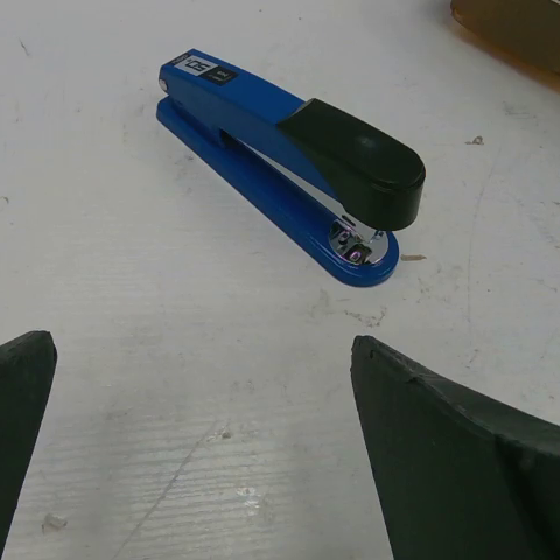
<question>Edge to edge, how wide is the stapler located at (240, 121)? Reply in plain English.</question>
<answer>Something like 6 cm.</answer>
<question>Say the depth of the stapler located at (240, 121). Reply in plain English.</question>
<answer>The stapler located at (240, 121) sits about 23 cm away.</answer>
